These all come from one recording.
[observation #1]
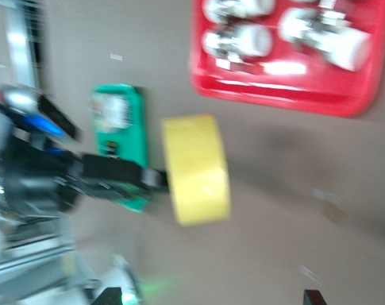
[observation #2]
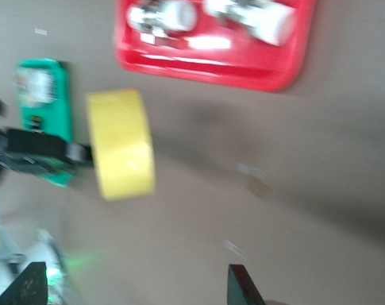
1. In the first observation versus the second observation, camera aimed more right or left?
left
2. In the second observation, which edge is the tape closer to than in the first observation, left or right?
left
